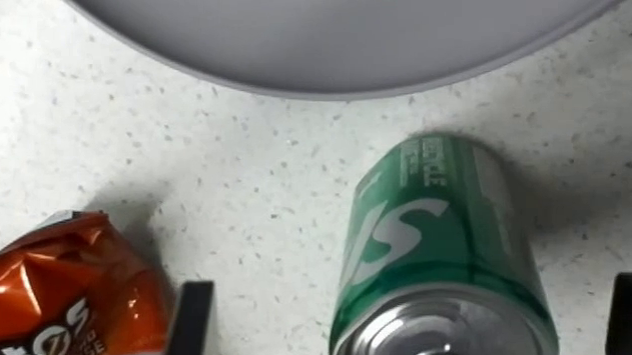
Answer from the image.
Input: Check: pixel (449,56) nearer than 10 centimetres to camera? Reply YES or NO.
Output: NO
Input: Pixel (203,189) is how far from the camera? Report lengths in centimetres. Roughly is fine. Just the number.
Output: 28
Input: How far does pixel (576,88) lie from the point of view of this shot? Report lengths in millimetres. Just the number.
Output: 251
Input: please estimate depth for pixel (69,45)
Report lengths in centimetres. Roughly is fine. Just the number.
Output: 27
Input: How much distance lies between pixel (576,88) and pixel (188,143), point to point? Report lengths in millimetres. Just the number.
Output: 139
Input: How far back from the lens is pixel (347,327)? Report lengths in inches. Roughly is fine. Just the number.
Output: 7
